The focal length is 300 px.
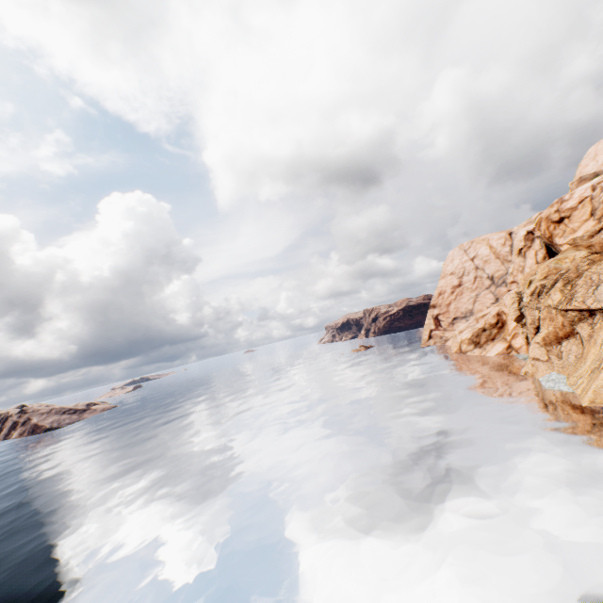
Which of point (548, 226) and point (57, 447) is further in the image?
point (57, 447)

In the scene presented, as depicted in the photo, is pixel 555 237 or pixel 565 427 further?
pixel 555 237

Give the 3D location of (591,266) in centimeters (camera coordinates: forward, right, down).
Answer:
(3972, 3817, -465)

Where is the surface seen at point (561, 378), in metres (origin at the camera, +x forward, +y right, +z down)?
(36.22, 31.18, 9.22)

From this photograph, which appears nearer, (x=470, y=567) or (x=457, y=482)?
(x=470, y=567)

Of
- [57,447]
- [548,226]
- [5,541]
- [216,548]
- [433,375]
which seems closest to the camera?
[216,548]

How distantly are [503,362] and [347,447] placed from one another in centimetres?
3489

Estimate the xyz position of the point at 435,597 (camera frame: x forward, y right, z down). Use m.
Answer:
(14.17, 6.31, 13.93)

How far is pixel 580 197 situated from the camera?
5278cm

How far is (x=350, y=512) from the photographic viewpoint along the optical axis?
71.8 ft

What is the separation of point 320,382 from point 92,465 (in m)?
45.3

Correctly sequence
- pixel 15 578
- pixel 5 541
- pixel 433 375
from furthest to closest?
pixel 433 375 > pixel 5 541 > pixel 15 578

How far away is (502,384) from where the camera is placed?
4038cm

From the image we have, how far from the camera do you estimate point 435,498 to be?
21.0 meters

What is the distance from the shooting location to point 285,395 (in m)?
67.5

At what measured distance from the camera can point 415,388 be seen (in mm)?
48281

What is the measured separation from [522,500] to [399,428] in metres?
16.0

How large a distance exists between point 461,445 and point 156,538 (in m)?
27.2

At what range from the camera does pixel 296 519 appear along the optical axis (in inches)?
888

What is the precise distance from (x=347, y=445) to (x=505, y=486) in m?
15.9

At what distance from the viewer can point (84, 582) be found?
839 inches

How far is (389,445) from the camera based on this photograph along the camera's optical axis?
101 ft

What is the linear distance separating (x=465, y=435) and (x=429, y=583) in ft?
55.7
